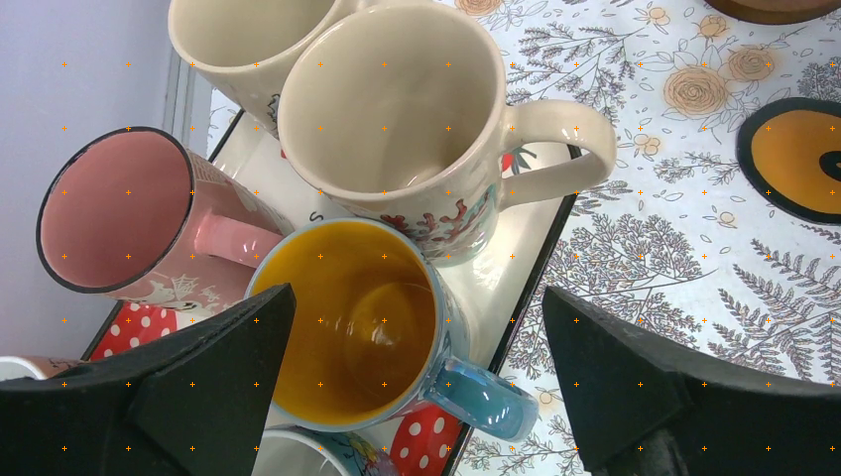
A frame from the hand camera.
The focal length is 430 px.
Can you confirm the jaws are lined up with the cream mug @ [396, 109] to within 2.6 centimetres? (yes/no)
yes
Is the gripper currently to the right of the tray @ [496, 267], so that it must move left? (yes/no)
no
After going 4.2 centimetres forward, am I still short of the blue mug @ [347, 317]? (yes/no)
yes
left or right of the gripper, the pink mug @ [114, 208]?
left
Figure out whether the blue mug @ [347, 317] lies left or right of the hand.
left
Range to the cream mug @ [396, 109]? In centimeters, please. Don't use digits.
twenty-three centimetres
